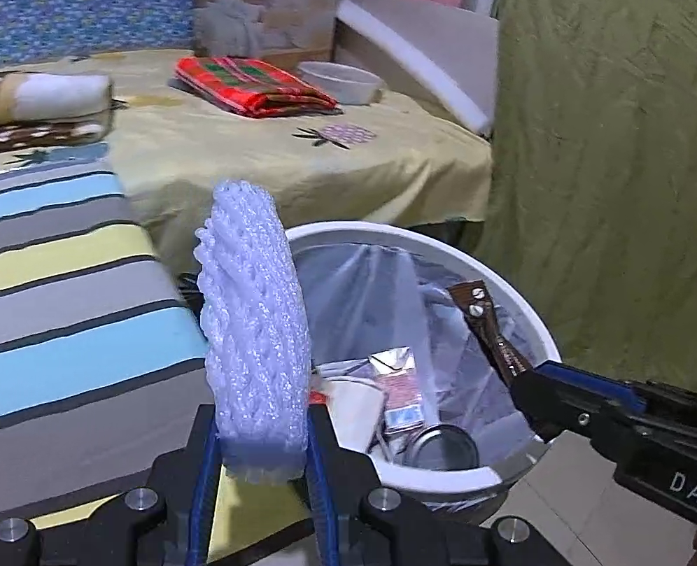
I'd like the distance from the camera to the white trash bin at x=416, y=242. Reply in plain English.

It's about 38.0 centimetres away.

how far is it the white trash bin at x=416, y=242 to the red cloth at x=257, y=85
Reply in plain English.

It comes to 68.3 centimetres.

What is the true 3D distance from the spot at pixel x=268, y=515 to the spot at pixel x=113, y=53? Reply in plain English.

I get 146.8 centimetres.

For the log: distance between the spot at pixel x=36, y=269 and the spot at pixel x=27, y=359? Reply in plain English.

Around 8.5 centimetres, point to point.

